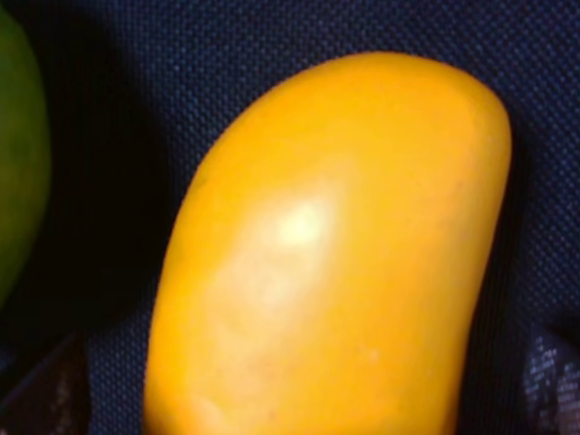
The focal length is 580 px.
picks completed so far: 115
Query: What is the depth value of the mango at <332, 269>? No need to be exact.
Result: Approximately 90 mm.
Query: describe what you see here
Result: a smooth, shiny yellow-orange fruit that looks like a mango lies on dark blue woven fabric, running off the bottom of the view. part of a green rounded object shows at the left edge. dark shapes, probably the gripper's fingers, poke in at the lower corners.
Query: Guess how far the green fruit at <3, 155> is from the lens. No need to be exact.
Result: Approximately 109 mm.
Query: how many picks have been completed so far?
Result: 115 picks
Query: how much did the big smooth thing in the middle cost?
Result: i can't tell its price from a photo.
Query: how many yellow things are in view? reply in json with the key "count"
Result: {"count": 1}
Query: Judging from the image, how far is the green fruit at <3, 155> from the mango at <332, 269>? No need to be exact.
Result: Approximately 66 mm.
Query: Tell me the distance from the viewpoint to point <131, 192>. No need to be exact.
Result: Approximately 141 mm.
